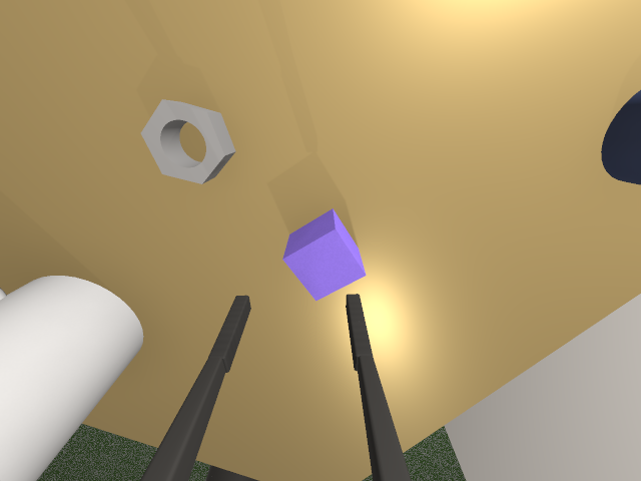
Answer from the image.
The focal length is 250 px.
**Quick one: gripper-relative move to the nut, all three components?**
2.5 inches left, 2.2 inches up, 1.8 inches forward

**Quick one: gripper-relative move to the cube, all three components?**
0.4 inches right, 0.3 inches up, 1.0 inches forward

**Quick one: gripper-relative move to the surface at (60, 169), all three components?**
5.1 inches left, 1.7 inches up, 2.2 inches forward

